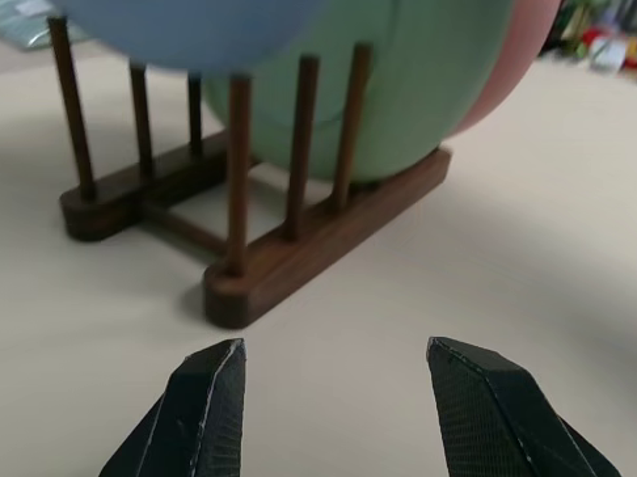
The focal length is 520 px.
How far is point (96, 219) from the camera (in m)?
0.25
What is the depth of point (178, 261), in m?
0.25
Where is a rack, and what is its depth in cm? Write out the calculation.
Location: (253, 275)
Edges: (229, 326), (250, 80)
Apparent size = √((250 - 229)² + (326 - 80)²) = 247 px
True size ≈ 9.4 cm
Distance from the camera = focal length · true size / apparent size = 520 · 9.4 / 247 = 19.8 cm
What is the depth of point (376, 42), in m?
0.21
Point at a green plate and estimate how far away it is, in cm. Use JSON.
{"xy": [437, 43], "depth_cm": 20.6}
